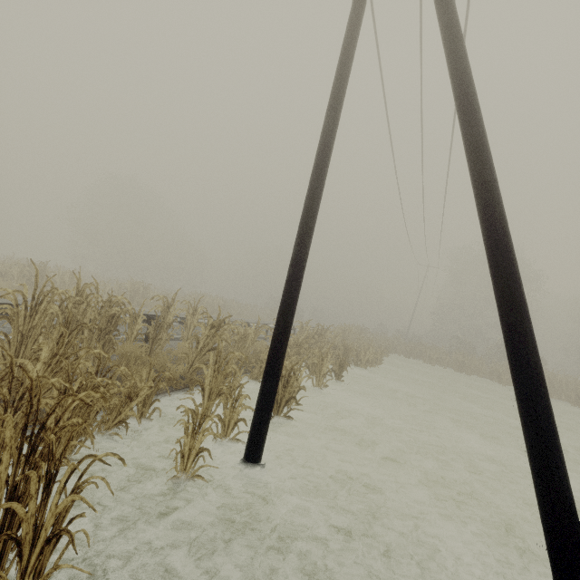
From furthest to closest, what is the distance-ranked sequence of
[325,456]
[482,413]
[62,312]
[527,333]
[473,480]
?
[482,413] → [473,480] → [325,456] → [62,312] → [527,333]

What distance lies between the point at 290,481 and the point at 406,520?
1.90 meters

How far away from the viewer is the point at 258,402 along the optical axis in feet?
14.7

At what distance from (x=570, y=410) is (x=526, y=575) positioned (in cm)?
2073

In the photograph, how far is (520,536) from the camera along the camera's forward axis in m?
4.84

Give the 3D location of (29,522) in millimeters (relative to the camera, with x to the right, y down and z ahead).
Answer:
(-1914, 1708, 2131)

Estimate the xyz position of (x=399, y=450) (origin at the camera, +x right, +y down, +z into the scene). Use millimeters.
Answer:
(2771, 4082, 7359)

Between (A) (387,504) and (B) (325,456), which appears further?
(B) (325,456)

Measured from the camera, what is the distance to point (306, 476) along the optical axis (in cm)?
517

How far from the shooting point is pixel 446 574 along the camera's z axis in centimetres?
368

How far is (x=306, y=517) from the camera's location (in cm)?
411

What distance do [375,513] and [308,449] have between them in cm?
190

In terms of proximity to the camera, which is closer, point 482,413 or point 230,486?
point 230,486

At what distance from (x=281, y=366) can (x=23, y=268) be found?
17.0 metres

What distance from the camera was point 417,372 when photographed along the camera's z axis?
23.2 meters

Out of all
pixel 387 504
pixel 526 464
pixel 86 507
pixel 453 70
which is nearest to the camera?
pixel 86 507

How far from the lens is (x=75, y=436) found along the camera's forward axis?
374 cm

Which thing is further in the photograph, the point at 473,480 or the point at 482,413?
the point at 482,413

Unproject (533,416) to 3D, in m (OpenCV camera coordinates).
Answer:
(2.32, 1.21, 2.77)

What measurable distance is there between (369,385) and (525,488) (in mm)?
7869

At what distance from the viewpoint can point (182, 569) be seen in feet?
9.64
